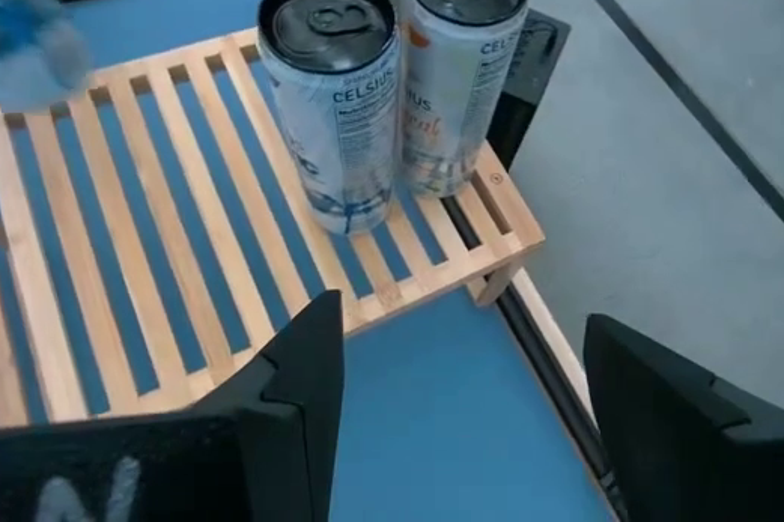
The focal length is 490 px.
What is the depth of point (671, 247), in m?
1.491
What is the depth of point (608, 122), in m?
1.652
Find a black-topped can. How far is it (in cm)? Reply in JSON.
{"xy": [330, 47], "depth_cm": 18.7}
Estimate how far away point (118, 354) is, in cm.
27.4
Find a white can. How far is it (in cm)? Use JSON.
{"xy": [462, 15], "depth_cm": 20.2}
